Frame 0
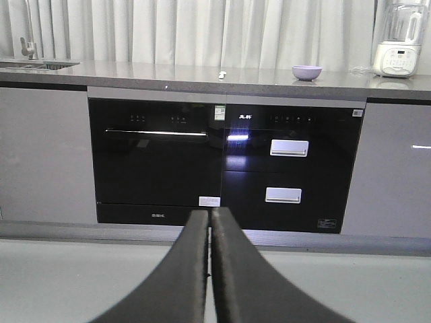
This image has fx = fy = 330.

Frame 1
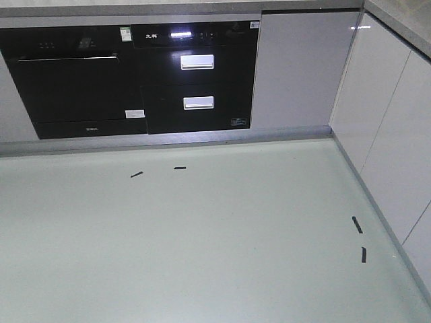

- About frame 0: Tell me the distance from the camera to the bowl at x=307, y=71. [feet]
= 4.8
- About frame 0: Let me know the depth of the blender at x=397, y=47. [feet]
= 5.5
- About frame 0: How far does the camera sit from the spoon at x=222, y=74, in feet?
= 5.1
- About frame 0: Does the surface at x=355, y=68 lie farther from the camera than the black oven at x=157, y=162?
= Yes.
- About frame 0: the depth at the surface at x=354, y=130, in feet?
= 4.8
